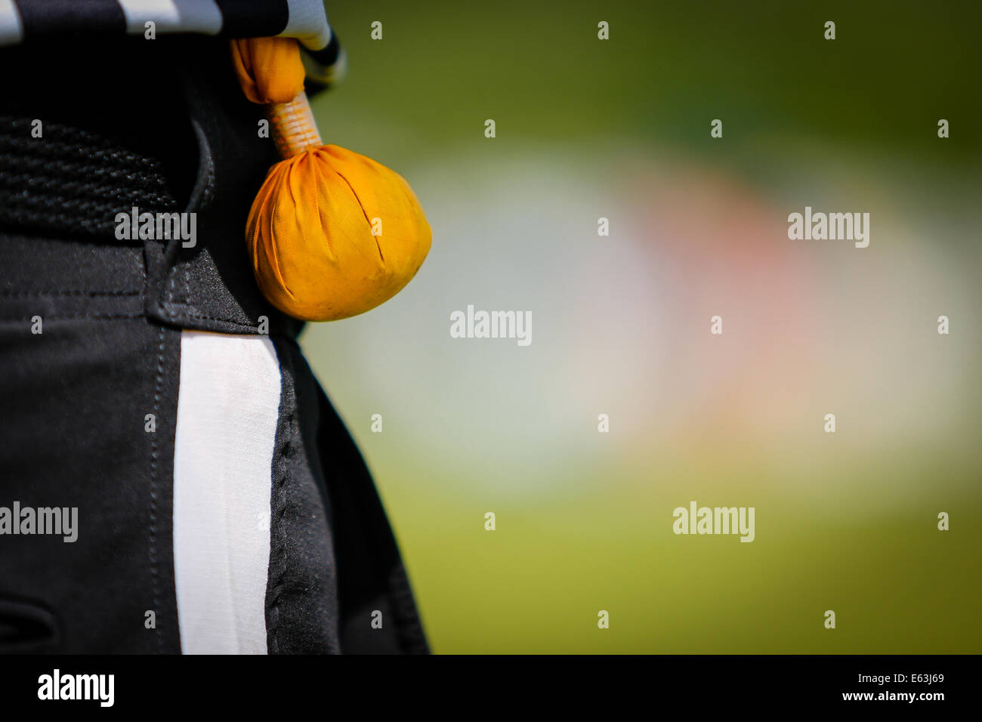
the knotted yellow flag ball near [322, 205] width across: 2.2 inches
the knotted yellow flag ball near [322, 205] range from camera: 9.0 inches
